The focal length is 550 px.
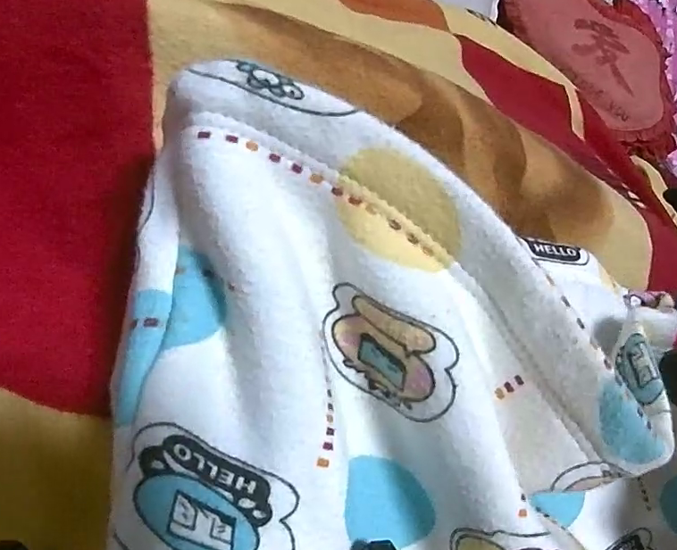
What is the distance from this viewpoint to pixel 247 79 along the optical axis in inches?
4.31

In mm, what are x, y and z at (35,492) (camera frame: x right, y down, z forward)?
(-70, 49, 106)

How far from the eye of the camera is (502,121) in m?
0.21

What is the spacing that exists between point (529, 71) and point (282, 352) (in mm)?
400

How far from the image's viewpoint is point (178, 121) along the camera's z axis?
0.11m

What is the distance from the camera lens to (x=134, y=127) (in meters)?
0.15

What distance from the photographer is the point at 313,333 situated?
11.0 centimetres

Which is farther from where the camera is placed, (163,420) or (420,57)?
(420,57)

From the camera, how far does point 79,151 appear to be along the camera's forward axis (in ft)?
0.48

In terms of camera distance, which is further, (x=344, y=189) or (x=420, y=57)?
(x=420, y=57)

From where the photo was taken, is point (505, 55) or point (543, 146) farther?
point (505, 55)

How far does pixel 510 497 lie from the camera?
11.0 centimetres

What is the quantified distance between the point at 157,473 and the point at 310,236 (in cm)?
5.7

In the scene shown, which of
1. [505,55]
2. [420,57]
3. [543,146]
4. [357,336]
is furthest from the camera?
[505,55]

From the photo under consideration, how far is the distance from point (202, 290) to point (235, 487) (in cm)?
4.0

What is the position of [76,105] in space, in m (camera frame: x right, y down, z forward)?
(-0.073, -0.054, 0.144)

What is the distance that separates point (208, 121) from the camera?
0.11 m

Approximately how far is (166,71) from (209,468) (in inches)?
4.57

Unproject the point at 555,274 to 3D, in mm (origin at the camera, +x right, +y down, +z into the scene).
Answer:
(79, -4, 191)

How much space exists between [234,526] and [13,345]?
0.08m

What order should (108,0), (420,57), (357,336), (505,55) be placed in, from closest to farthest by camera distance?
(357,336), (108,0), (420,57), (505,55)

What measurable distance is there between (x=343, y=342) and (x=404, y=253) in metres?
0.02

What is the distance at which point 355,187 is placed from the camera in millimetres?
114
